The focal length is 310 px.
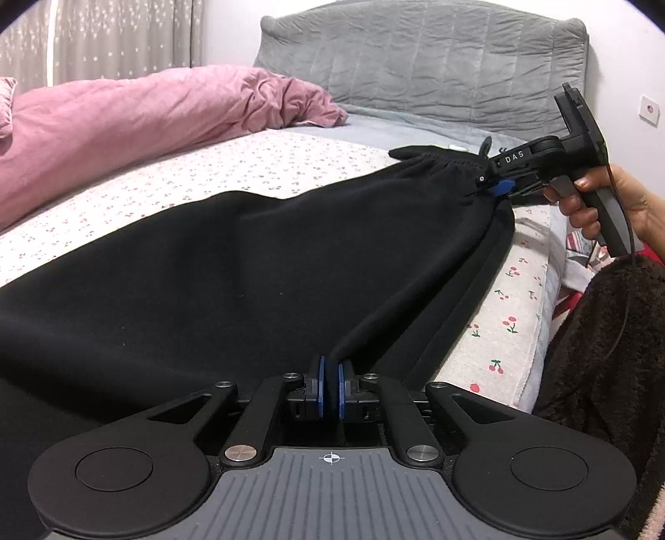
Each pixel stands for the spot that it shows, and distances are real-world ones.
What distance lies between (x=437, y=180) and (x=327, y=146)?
360 mm

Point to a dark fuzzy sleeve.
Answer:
(603, 353)

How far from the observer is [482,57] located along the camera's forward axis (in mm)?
790

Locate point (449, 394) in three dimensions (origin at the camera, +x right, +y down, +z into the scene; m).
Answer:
(0.036, 0.034, 0.086)

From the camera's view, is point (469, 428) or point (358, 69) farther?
point (358, 69)

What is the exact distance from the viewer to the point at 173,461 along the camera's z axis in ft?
0.17

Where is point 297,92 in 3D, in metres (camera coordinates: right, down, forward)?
(-0.110, -0.605, 0.835)

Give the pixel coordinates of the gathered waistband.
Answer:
(453, 164)

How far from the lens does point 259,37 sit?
4.822 feet

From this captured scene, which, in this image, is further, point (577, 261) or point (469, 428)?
point (577, 261)

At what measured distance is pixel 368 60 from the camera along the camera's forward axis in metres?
1.06

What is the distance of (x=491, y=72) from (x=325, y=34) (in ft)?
2.71

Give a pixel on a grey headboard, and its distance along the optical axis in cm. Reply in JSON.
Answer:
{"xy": [437, 62], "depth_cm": 90.0}

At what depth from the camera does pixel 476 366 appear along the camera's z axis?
0.520 ft

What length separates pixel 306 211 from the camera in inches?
10.48

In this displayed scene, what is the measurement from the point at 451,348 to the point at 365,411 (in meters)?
0.09

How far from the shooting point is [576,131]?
0.21m

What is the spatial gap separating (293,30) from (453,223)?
163.6 centimetres

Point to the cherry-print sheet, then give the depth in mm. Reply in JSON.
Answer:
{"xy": [266, 166], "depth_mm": 484}

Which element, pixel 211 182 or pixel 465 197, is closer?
pixel 465 197

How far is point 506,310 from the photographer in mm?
201
